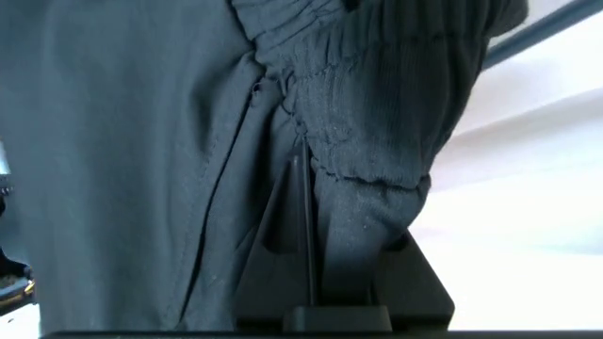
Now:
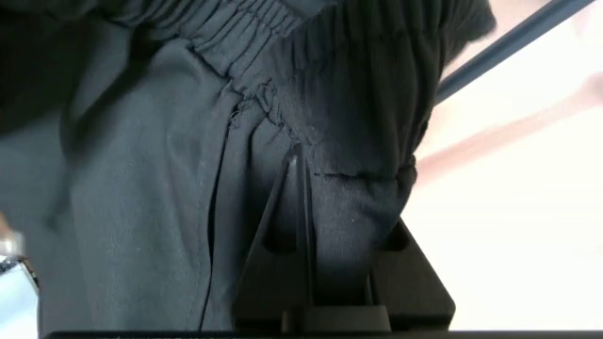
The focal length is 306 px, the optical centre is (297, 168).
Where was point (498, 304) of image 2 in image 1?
[517, 286]
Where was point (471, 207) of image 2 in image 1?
[512, 185]
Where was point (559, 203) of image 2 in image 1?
out of view
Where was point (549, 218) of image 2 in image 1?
[597, 208]
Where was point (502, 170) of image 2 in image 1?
[557, 151]
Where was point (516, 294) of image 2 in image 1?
[539, 279]
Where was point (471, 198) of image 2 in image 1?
[514, 175]
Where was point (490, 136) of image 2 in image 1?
[552, 112]
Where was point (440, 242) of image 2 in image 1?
[470, 216]
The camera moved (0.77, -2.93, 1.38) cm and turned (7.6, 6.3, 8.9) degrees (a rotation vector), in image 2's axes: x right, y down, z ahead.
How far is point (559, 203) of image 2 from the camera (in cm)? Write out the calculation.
In image 1: out of view, so can't triangulate
Depth by eye ~ 54.8 cm
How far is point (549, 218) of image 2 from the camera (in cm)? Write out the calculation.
In image 1: (597, 208)
Lens distortion: too large to triangulate
Depth by eye ~ 57.1 cm
